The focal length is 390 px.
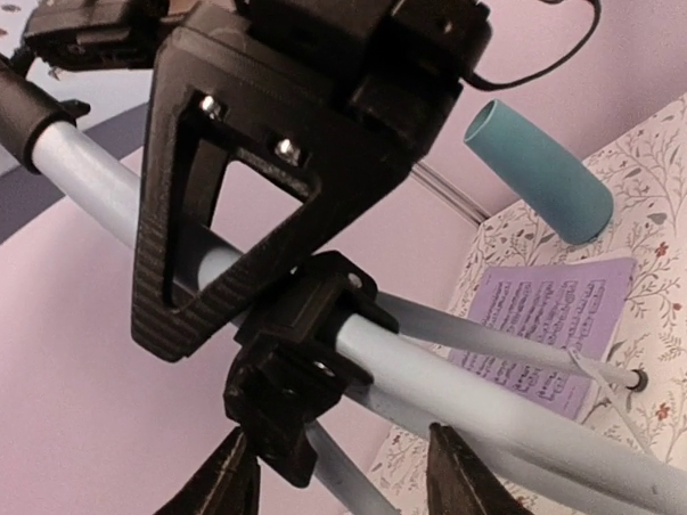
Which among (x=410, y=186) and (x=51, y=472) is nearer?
(x=51, y=472)

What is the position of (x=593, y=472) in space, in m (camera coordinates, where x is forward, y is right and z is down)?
(0.065, 0.055, 0.048)

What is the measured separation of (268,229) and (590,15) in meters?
0.640

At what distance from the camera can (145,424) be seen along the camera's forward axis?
0.499 meters

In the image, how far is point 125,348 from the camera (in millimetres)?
526

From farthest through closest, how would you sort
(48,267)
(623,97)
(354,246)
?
(354,246)
(48,267)
(623,97)

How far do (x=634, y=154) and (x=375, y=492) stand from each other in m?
0.563

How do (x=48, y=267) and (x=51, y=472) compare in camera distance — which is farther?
(x=48, y=267)

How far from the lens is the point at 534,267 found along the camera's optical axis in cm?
52.5

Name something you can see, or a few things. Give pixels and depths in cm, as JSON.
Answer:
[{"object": "black leg joint", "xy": [301, 402], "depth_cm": 8.8}]

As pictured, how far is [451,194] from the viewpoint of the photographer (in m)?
0.843

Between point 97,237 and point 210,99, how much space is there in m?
0.613

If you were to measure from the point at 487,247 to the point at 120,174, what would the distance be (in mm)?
723

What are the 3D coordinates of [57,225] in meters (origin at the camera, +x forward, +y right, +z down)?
(0.536, -0.485, -0.052)

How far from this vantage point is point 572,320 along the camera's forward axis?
39.6 centimetres

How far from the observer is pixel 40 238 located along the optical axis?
0.516 m

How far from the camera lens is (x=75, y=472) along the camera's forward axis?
430 mm

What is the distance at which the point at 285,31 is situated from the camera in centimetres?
6.9
